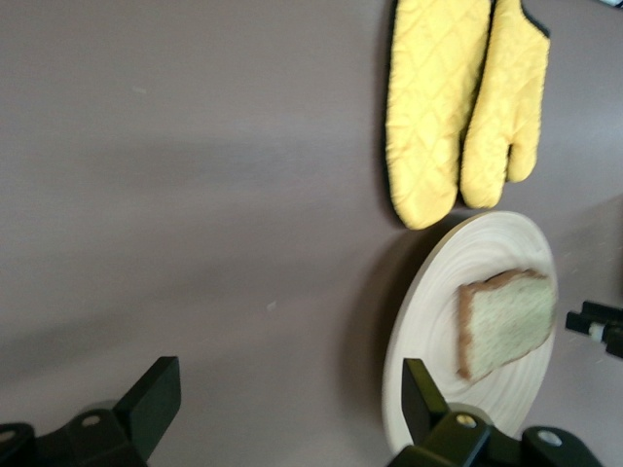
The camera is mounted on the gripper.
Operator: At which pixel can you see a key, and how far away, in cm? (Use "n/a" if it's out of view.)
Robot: n/a
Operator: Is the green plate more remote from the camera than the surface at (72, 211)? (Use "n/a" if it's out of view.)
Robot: n/a
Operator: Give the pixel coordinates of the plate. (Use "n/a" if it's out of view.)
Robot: (438, 321)
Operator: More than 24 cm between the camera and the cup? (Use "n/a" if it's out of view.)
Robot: n/a
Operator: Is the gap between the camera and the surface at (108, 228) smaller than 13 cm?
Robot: No.
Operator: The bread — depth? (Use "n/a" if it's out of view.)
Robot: Roughly 42.7 cm.
